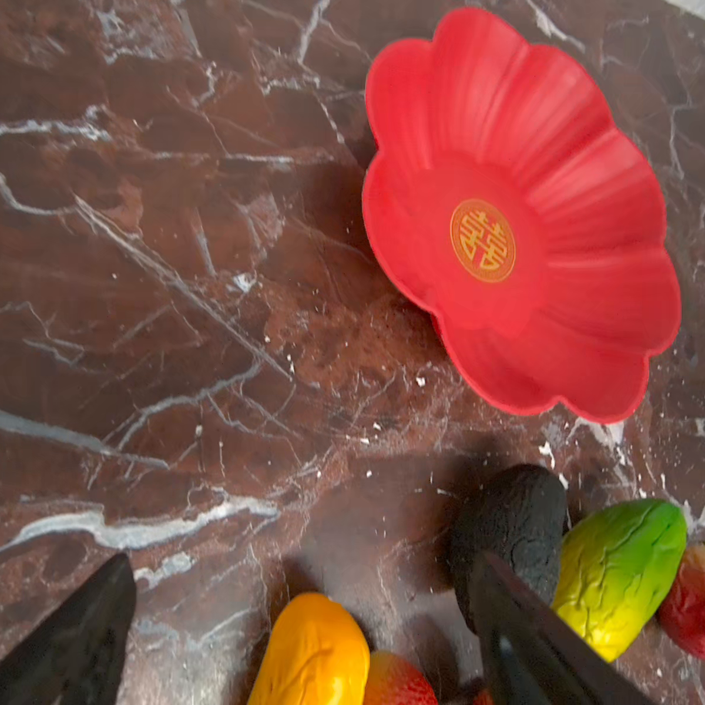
1. To line the small round orange plastic fruit at x=317, y=654 up horizontally with the rough dark avocado-like fruit at x=509, y=520 in the image, which way should it slide, right or left?
right
2. To keep a tool well away from the rough dark avocado-like fruit at x=509, y=520, on which side of the small round orange plastic fruit at x=317, y=654 should it wait, left or right in the image?
left
3. Relative to the red flower-shaped fruit bowl at x=513, y=201, is steering to the right a move toward or away from it?
toward
4. Sweeping upward from the bottom border of the picture, would the rough dark avocado-like fruit at x=509, y=520 be reached after the small round orange plastic fruit at x=317, y=654?
yes
5. Suppose another picture is butted against this photo's right edge. Is the red flower-shaped fruit bowl at x=513, y=201 nearer that shared border than the opposite edge?
yes
